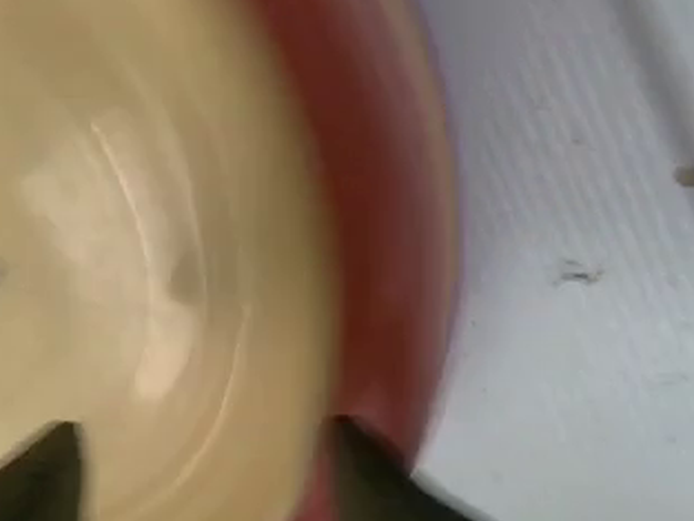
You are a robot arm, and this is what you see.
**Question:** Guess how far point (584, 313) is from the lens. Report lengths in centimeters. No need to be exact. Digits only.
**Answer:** 18

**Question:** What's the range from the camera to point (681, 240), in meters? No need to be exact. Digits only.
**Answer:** 0.17

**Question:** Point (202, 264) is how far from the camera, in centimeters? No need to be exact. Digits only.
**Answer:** 16

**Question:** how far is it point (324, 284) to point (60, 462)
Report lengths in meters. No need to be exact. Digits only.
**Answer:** 0.06

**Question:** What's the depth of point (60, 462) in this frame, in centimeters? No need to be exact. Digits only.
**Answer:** 12

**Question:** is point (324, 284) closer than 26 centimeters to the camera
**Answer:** Yes.

